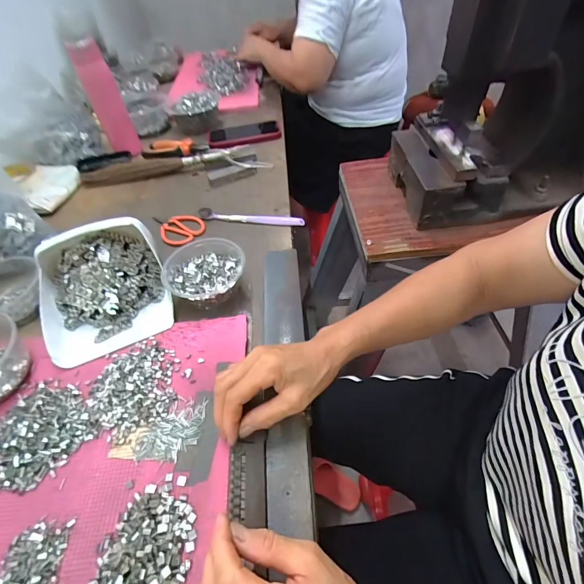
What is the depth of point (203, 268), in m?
0.435
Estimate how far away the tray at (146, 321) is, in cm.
44.7
